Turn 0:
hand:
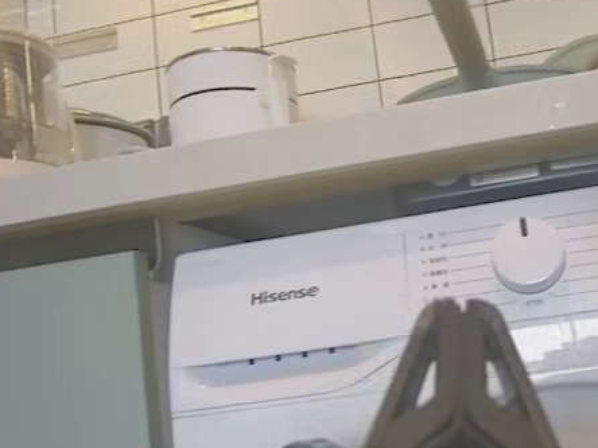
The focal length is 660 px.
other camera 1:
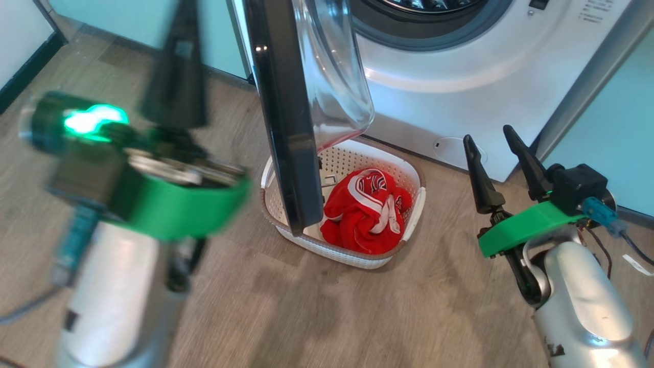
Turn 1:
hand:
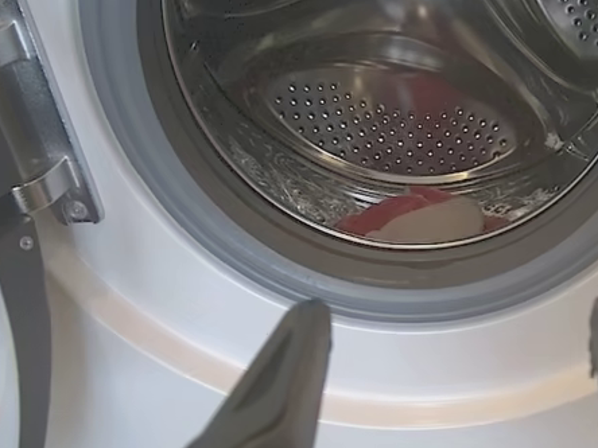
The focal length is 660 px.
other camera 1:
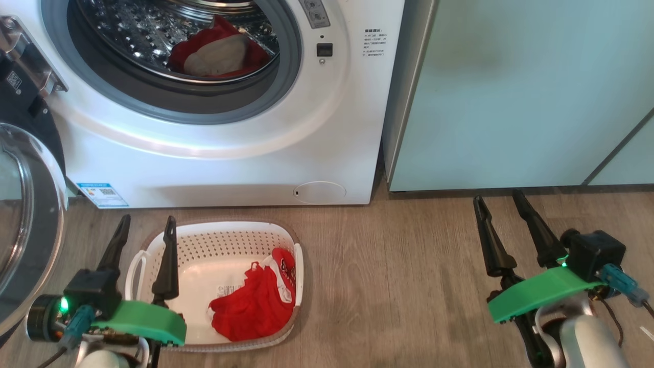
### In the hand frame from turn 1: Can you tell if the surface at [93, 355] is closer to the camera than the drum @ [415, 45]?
nope

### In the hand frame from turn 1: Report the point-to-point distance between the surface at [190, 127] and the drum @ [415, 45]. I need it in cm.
approx. 13.4 cm

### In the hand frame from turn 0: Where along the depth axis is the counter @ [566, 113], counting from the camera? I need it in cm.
approx. 43.7 cm

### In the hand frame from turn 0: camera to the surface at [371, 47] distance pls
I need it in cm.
approx. 114.5 cm

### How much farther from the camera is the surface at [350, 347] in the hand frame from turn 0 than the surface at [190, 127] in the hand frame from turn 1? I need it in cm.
9.5 cm

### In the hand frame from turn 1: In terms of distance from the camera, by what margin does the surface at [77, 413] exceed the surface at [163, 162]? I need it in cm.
approx. 10.5 cm

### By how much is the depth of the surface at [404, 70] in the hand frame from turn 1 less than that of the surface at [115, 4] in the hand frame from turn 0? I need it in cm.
99.2 cm

